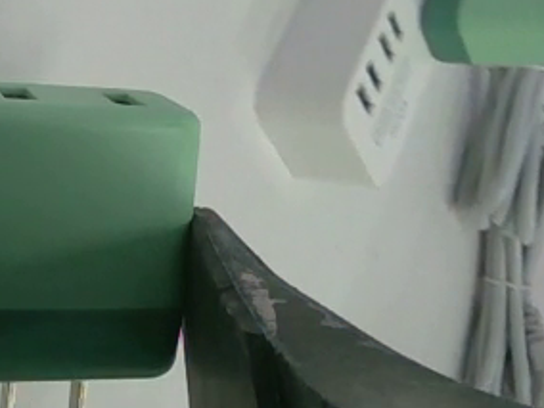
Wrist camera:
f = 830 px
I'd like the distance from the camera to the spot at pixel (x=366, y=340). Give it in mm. 98 mm from the camera.
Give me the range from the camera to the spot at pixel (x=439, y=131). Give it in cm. Estimated at 41.9 cm.
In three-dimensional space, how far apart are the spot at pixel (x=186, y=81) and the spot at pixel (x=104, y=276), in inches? It's about 4.9 in.
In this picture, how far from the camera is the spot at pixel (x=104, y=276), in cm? The spot at pixel (x=104, y=276) sits about 12.8 cm away.
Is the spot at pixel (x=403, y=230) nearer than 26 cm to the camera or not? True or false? false
